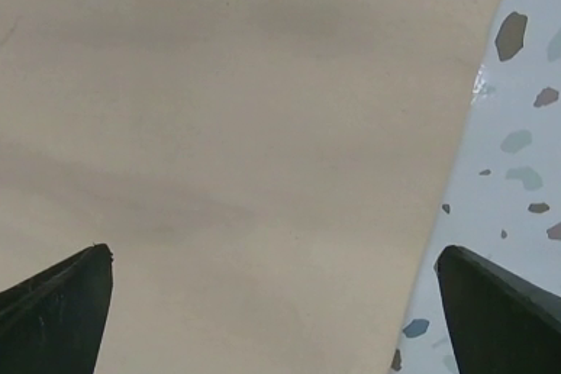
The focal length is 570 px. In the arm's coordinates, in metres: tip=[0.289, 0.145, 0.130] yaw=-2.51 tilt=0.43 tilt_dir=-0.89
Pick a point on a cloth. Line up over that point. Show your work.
Cloth: pixel (189, 51)
Going straight down, the gripper lands at: (283, 114)
Offset right in the picture ≈ -0.040 m
Offset up in the picture ≈ 0.028 m
Picture right, in the arm's axes = (cos(yaw), sin(yaw)) = (cos(-2.51), sin(-2.51)) = (-0.807, -0.590)
Picture up, in the arm's axes = (-sin(yaw), cos(yaw)) = (0.590, -0.807)
Move = offset right × picture right + offset up × picture up = -0.040 × (-0.807, -0.590) + 0.028 × (0.590, -0.807) = (0.049, 0.001) m
New position = tip + move = (0.289, 0.145) + (0.049, 0.001) = (0.338, 0.146) m
Length of the move = √(0.049² + 0.001²) = 0.049 m
Lined up already (within 0.02 m)? 0.049 ≥ 0.02, so no
